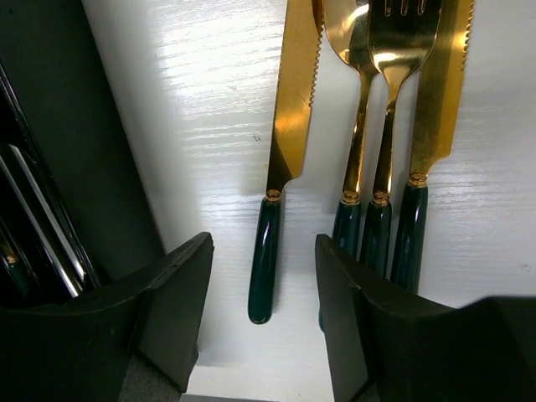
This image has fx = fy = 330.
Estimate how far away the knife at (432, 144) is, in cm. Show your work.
True span ≈ 1.6 cm
Opposite edges: (412, 141), (451, 147)
Apparent span = √((451 − 412)² + (147 − 141)²) = 39 px
Distance = focal length × true span ÷ apparent span = 330 × 1.6 ÷ 39 = 13.5 cm
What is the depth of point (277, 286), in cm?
19.0
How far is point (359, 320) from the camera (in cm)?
7.0
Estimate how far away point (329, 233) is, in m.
0.168
